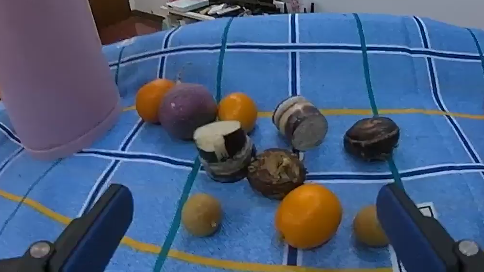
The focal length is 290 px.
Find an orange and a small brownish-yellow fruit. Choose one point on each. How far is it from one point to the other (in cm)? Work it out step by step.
Orange: at (308, 217), depth ~ 15.1 cm
Small brownish-yellow fruit: at (202, 212), depth ~ 16.7 cm
Difference in the image plane ~ 6.1 cm
Depth difference = 16.7 - 15.1 = 1.6 cm
Total distance = sqrt(difference in the image plane**2 + depth difference**2) = sqrt(6.1**2 + 1.6**2) = 6.3 cm
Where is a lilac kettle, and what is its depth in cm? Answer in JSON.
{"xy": [28, 5], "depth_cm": 18.9}
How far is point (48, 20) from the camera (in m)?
0.21
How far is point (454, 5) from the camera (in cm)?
101.9
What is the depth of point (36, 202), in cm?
19.4
